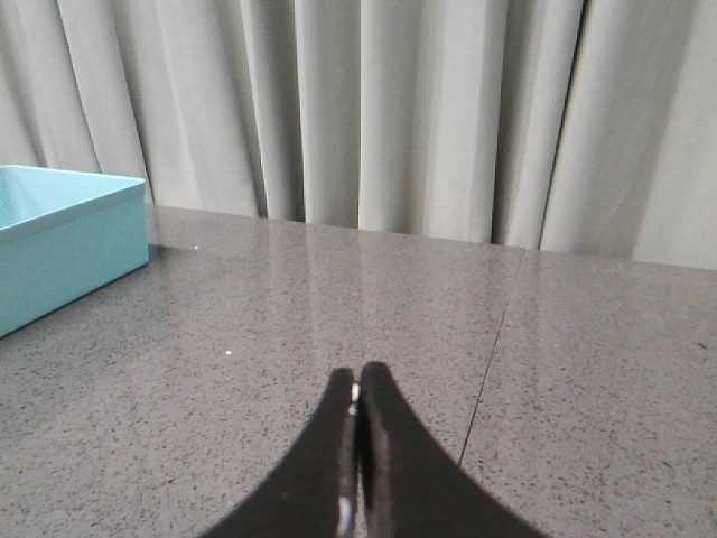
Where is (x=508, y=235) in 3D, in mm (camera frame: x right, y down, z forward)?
(200, -26, 722)

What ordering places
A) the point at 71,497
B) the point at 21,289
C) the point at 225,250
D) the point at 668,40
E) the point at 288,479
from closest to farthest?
1. the point at 288,479
2. the point at 71,497
3. the point at 21,289
4. the point at 668,40
5. the point at 225,250

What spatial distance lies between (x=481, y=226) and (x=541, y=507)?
44.0 cm

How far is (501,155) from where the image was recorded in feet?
2.31

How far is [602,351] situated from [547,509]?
0.650ft

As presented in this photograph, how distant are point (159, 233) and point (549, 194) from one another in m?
0.52

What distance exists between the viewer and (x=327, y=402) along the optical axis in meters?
0.10

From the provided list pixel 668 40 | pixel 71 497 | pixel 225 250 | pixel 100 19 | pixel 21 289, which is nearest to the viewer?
pixel 71 497

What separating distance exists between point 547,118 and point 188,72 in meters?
0.49

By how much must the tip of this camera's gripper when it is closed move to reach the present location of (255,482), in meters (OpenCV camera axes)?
(-0.065, 0.109, 0.229)

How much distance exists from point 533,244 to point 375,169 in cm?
23.0

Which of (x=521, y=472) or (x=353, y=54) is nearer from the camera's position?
(x=521, y=472)

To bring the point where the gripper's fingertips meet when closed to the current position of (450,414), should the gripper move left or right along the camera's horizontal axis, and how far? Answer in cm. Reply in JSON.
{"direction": "right", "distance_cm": 6.7}

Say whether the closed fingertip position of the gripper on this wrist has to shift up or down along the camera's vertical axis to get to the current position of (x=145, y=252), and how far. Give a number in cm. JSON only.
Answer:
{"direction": "up", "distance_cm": 3.6}

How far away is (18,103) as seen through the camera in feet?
3.10

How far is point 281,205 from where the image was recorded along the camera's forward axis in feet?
2.74

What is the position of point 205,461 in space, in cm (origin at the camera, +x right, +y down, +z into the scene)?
(-9.7, 13.4, 36.2)

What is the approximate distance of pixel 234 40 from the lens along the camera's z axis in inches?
30.65

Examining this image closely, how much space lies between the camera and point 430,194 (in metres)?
0.74

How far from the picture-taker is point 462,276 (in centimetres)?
62.8

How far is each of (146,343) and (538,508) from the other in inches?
13.82

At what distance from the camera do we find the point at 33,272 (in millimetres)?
525

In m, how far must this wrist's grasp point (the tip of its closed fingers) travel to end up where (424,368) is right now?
0.35

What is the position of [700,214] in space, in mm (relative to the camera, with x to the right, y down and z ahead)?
(400, -48, 645)

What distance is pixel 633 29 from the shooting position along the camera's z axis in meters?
0.59

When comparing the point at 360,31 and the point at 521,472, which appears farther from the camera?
the point at 360,31
